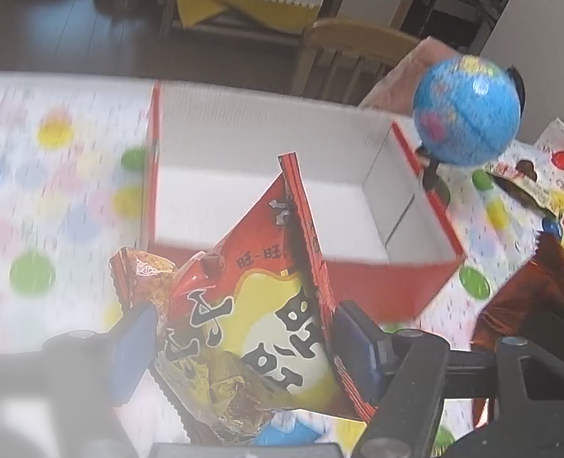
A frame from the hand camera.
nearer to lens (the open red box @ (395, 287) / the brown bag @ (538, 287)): the brown bag
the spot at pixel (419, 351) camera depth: 10 cm
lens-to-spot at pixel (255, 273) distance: 14 cm
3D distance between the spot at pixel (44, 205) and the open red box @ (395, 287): 35 cm
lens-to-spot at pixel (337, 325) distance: 13 cm
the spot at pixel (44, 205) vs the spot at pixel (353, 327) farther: the spot at pixel (44, 205)
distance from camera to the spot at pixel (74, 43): 188 cm
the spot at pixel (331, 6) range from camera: 201 cm
